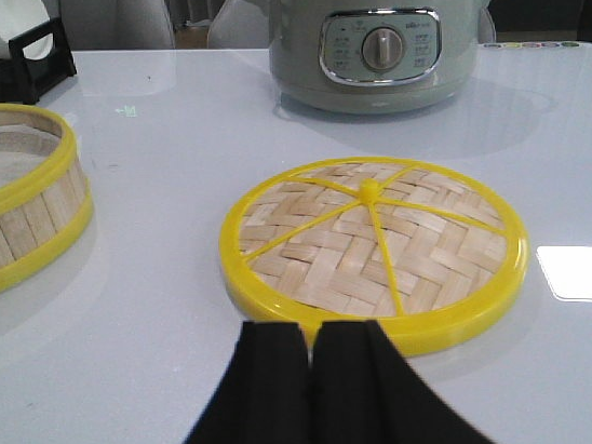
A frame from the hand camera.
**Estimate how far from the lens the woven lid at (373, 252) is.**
34.2 cm

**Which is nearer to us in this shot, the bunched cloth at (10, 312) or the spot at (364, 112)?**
No bunched cloth in view, so I can't say.

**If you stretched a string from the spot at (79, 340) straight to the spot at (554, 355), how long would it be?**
28.5 cm

